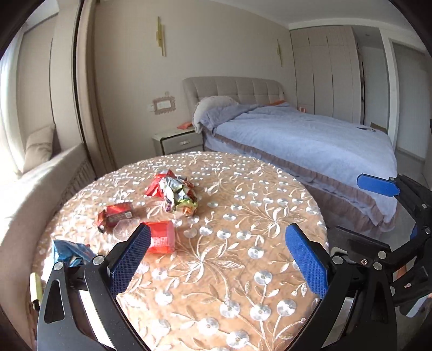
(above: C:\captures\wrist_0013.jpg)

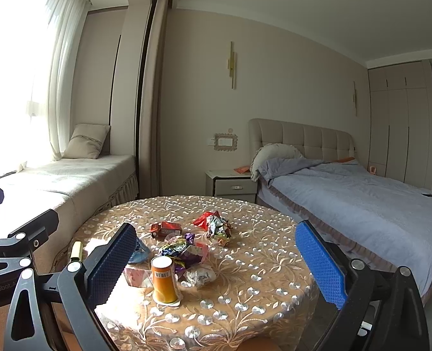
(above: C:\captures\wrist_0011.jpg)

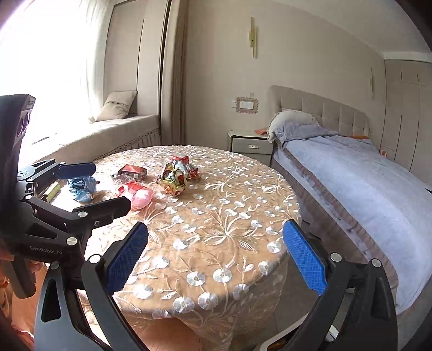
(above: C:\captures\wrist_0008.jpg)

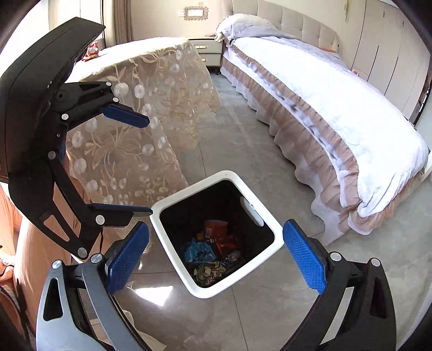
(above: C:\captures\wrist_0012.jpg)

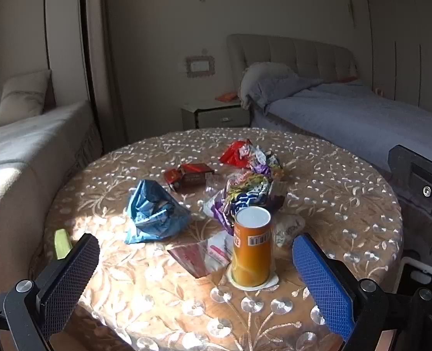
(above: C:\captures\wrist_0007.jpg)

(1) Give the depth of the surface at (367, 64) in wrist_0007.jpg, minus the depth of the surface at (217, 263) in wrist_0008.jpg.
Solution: 260.3 centimetres
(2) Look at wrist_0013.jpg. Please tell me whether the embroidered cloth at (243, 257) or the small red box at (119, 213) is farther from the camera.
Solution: the small red box
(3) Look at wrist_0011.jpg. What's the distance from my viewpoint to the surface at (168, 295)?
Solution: 30.3 centimetres
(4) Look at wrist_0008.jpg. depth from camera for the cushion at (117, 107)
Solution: 134.2 centimetres
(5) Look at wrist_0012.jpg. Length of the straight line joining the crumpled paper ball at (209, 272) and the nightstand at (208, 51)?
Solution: 179.1 centimetres
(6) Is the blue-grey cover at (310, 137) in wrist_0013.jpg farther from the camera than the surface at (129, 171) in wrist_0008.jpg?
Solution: yes
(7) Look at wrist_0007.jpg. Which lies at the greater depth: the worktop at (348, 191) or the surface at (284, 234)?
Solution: the worktop at (348, 191)
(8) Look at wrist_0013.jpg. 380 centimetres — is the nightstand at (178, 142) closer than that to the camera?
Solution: yes
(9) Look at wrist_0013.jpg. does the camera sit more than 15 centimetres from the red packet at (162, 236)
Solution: yes
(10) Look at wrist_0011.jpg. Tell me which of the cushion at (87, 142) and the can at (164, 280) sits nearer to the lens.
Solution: the can
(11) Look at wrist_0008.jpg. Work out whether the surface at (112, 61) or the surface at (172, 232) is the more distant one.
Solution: the surface at (112, 61)
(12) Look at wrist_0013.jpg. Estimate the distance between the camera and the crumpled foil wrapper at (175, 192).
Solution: 31.9 centimetres
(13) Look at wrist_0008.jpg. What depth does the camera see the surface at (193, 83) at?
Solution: 179.2 centimetres
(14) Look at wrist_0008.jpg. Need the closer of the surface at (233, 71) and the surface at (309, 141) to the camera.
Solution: the surface at (309, 141)
